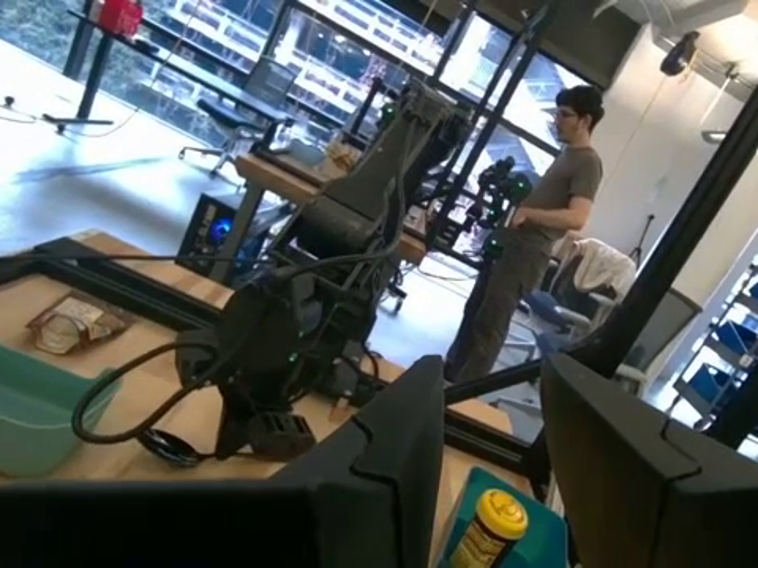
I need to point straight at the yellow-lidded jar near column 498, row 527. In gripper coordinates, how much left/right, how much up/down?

1.1 in to the right, 11.9 in down

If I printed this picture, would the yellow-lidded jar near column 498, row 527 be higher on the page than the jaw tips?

No

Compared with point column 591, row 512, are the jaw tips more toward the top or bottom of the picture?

Top

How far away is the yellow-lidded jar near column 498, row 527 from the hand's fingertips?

Around 15.7 in

